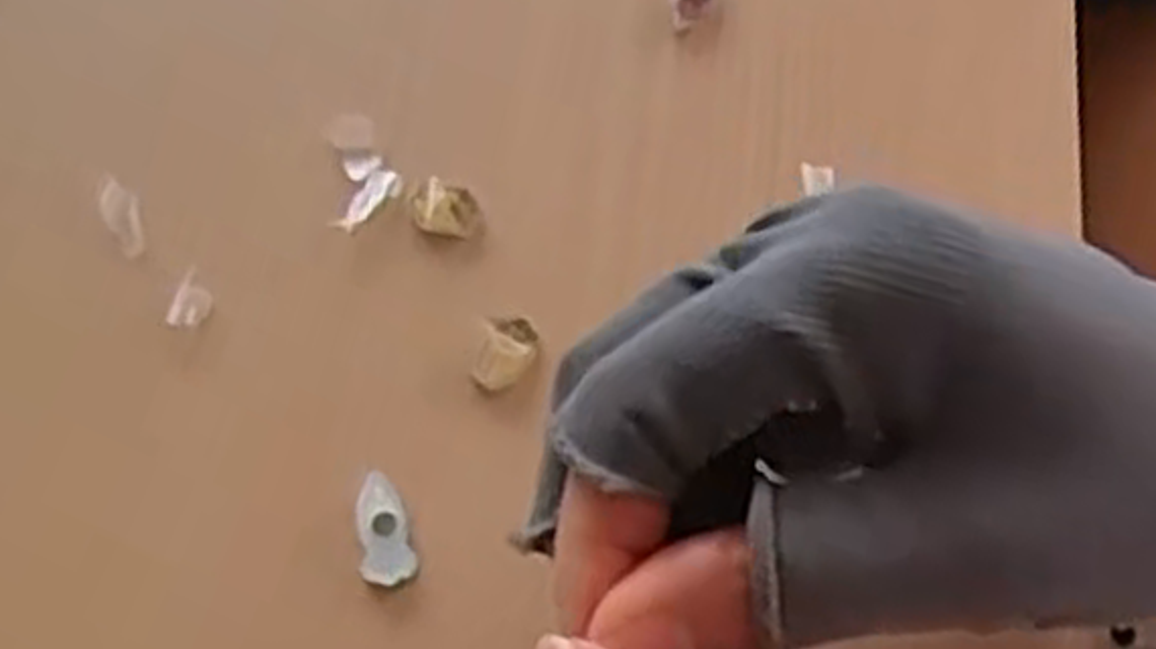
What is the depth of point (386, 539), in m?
0.310
